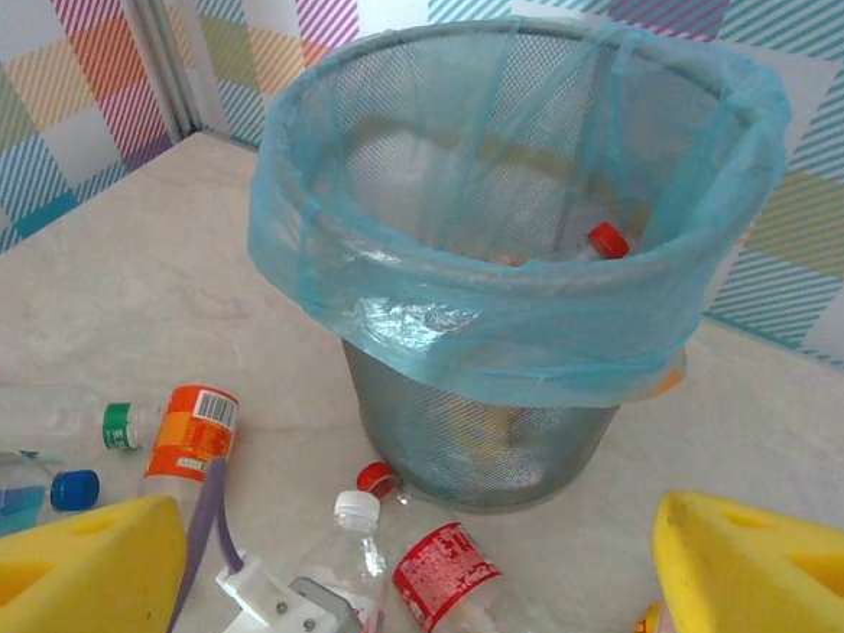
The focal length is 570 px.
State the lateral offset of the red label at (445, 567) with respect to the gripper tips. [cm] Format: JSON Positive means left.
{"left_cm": -2.2}
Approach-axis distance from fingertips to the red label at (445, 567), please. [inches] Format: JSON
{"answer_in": 7.4}
